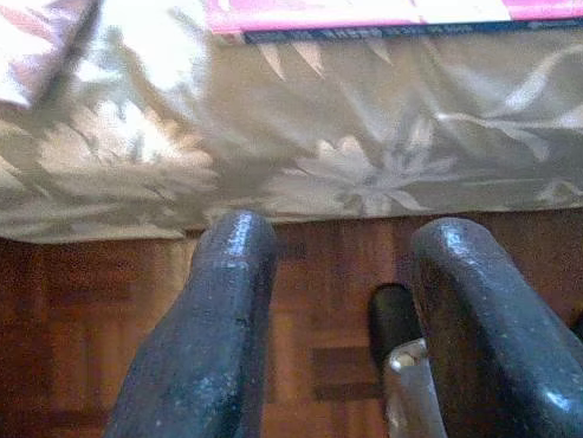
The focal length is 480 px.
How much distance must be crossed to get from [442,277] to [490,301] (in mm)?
14

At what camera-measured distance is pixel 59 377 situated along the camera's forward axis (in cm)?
75.1

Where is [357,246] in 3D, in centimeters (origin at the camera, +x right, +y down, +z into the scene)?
(9.7, 4.0, 69.5)

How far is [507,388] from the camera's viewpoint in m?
0.059

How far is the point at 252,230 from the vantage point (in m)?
0.089

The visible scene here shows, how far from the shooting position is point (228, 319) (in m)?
0.064

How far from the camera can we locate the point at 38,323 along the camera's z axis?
750mm

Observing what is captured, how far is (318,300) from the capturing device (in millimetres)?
706

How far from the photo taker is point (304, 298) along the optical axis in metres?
0.709

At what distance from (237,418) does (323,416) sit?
27.42 inches

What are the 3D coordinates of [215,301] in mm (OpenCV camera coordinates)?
(-10, 11, 67)

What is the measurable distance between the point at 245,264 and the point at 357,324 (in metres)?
0.650

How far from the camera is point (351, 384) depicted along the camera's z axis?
69.5 centimetres

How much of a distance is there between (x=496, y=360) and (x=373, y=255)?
639 mm

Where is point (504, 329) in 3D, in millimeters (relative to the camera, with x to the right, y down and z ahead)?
(29, 15, 63)

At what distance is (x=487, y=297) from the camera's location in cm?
6.8
